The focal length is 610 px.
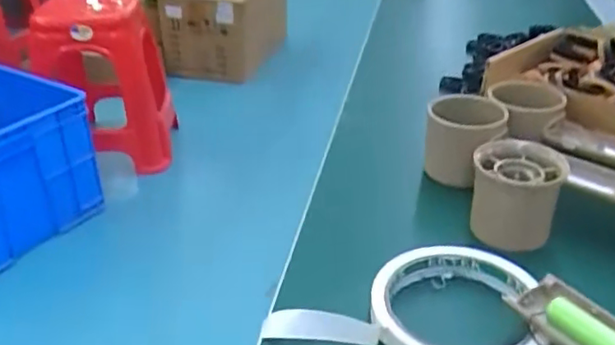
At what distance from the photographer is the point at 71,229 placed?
1.523 meters

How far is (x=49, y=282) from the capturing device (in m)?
1.554

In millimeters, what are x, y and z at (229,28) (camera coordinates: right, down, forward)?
(-240, -445, 1876)

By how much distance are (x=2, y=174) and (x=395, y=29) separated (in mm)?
904

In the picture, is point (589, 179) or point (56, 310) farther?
point (56, 310)

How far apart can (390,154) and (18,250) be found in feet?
3.122

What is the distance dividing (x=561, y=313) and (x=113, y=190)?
1514mm

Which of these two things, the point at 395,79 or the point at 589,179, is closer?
the point at 589,179

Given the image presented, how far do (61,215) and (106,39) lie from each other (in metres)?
0.445

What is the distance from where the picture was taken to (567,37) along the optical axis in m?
0.566

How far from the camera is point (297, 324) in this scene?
0.322 m

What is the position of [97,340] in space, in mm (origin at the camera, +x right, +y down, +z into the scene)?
(-572, 457, 1654)

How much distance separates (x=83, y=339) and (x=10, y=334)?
7.33 inches

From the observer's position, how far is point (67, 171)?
1.432 meters

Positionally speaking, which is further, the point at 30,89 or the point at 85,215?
the point at 85,215

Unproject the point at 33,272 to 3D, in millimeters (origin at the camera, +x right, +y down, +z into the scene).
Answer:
(-683, 249, 1513)

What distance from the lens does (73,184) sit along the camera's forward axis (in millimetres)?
1467

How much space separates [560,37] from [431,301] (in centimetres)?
32.4

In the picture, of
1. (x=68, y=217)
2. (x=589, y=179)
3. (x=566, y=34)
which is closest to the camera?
(x=589, y=179)

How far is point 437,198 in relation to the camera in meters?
0.457

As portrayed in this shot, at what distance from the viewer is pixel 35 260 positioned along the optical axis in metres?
1.506

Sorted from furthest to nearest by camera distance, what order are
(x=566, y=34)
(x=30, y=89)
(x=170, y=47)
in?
(x=170, y=47) > (x=30, y=89) > (x=566, y=34)

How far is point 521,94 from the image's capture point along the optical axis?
19.02 inches
